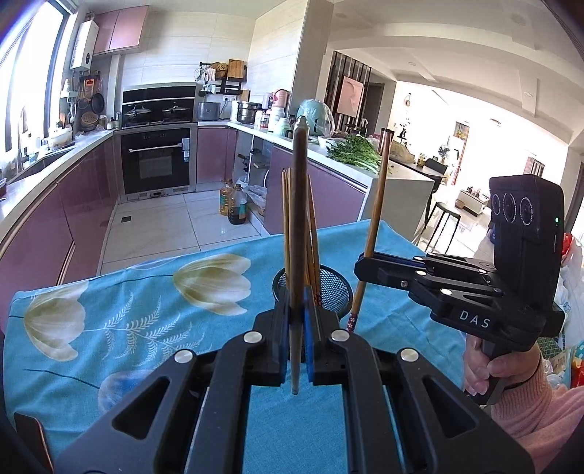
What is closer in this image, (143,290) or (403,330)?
(143,290)

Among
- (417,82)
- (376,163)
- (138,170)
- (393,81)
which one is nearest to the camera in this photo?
(376,163)

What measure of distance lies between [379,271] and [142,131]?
238.5 centimetres

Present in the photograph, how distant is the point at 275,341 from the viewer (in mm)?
79

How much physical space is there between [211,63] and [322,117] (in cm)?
172.9

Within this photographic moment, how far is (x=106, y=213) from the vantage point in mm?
1406

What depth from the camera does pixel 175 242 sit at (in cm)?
154.4

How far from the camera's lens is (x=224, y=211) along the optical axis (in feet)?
6.461

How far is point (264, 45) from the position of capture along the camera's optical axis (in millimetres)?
1819

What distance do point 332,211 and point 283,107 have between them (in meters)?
1.210

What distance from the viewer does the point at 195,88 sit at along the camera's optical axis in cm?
201.8

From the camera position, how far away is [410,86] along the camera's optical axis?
12.054ft

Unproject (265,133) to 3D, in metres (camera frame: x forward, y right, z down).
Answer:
(1.461, -0.205, -0.722)

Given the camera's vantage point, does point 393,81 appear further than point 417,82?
Yes

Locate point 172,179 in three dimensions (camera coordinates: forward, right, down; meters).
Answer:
(2.106, -1.299, -0.597)

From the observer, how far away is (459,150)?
452.8 cm

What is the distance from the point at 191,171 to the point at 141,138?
68.9 centimetres

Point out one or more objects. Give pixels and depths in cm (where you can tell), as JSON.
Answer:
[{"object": "oven", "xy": [156, 164], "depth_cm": 191.3}, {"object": "black mesh holder", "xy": [330, 288]}]
